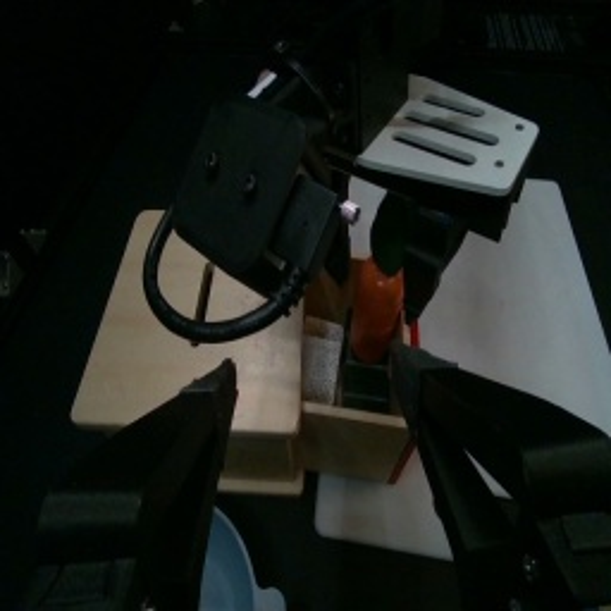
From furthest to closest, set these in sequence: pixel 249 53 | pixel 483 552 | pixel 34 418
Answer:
pixel 249 53
pixel 34 418
pixel 483 552

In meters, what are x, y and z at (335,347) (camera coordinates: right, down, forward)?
(0.025, 0.026, 0.330)

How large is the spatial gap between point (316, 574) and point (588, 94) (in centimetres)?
58.9

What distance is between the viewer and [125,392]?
236 mm

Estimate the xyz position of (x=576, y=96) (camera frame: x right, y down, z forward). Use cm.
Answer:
(37.6, -22.1, 51.6)

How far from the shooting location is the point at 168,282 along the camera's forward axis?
272 mm

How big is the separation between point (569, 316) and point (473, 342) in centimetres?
10.1

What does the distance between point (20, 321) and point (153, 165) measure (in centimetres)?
20.5

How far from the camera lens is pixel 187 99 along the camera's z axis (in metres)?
0.55

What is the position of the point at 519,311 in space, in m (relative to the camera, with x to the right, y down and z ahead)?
(0.210, 0.002, 0.368)

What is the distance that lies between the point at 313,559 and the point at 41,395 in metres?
0.28

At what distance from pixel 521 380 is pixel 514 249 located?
121 mm

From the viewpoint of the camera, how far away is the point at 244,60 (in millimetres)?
585

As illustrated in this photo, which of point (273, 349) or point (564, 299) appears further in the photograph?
point (564, 299)

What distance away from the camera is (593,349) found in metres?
0.35

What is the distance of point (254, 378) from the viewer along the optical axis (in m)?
0.24

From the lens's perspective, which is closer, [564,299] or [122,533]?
[122,533]

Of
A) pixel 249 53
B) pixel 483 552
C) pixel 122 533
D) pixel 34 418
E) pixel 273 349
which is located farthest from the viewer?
pixel 249 53

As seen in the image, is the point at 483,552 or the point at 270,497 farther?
the point at 270,497

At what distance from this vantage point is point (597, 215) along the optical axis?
42.1 centimetres

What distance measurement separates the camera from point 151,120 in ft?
1.73

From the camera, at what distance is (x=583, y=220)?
41.8cm

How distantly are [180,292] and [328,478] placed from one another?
0.16 meters
